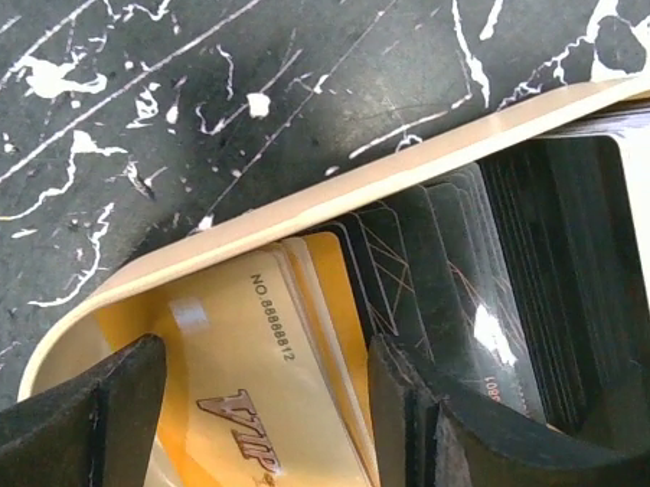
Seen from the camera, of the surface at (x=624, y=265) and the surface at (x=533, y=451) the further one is the surface at (x=624, y=265).
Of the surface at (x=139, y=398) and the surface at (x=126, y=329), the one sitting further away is the surface at (x=126, y=329).
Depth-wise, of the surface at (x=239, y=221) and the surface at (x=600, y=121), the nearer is the surface at (x=600, y=121).
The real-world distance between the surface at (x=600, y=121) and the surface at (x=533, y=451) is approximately 8 centimetres.
